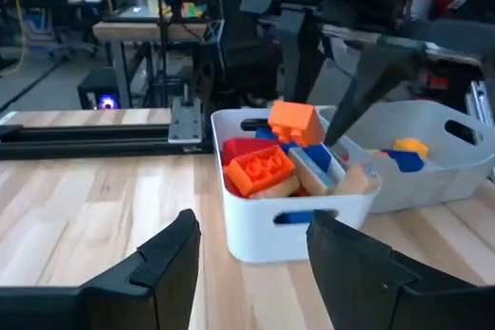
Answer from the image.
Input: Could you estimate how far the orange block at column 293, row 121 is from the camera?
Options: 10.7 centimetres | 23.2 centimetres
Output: 23.2 centimetres
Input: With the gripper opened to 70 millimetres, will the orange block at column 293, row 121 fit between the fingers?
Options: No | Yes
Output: Yes
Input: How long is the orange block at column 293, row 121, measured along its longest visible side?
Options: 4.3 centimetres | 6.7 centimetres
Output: 4.3 centimetres
